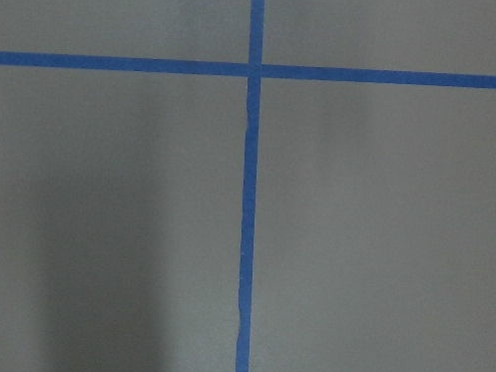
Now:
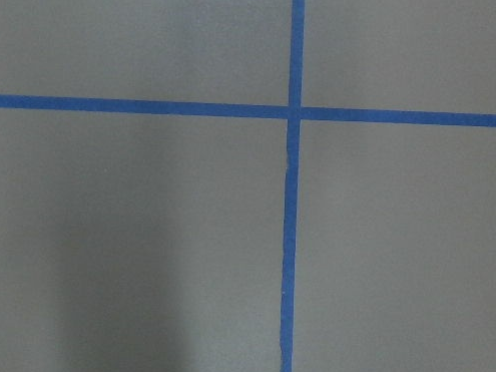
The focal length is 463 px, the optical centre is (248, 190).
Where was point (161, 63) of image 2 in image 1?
[117, 17]
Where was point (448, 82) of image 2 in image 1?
[414, 40]
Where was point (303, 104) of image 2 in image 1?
[263, 62]
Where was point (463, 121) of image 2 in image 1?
[429, 81]
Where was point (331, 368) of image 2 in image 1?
[290, 332]
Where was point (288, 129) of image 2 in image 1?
[248, 88]
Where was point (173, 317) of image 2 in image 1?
[129, 279]
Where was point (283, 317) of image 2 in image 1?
[241, 280]
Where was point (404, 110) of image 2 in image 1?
[368, 69]
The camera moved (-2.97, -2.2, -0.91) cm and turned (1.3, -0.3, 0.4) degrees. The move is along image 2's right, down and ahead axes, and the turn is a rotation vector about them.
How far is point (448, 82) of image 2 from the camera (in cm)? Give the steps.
Same point in image 1: (414, 40)
Lens distortion: small
Without the rotation = (414, 40) rotated by (-1.3, 0.3, -0.4) degrees = (415, 50)
Disparity in x = 415 - 448 = -33 px
Pixels from centre = 415 - 248 = 167 px
Depth = (focal length * move right - pixels from centre * move ahead) / disparity = (463 * (-2.97) - 167 * (-0.91)) / (-33) = (-1375.11 - (-151.97)) / (-33) = -1223.14 / (-33) = 37.1 cm
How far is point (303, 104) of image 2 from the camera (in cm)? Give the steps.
Same point in image 1: (263, 62)
Lens distortion: small
Without the rotation = (263, 62) rotated by (-1.3, 0.3, -0.4) degrees = (264, 73)
Disparity in x = 264 - 303 = -39 px
Pixels from centre = 264 - 248 = 16 px
Depth = (focal length * move right - pixels from centre * move ahead) / disparity = (463 * (-2.97) - 16 * (-0.91)) / (-39) = (-1375.11 - (-14.56)) / (-39) = -1360.55 / (-39) = 34.9 cm
